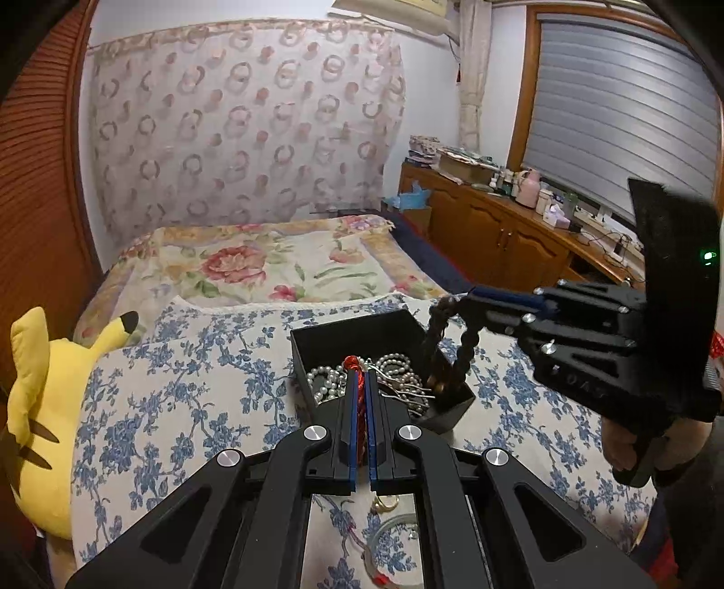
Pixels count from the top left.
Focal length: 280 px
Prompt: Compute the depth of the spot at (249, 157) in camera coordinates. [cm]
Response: 158.5 centimetres

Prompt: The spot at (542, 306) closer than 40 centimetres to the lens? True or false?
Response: true

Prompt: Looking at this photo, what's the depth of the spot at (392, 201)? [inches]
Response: 75.1 inches

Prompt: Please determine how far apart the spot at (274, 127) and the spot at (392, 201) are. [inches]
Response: 39.4 inches

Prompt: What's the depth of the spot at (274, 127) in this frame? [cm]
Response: 153.2 centimetres

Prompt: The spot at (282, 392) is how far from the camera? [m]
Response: 0.264 metres

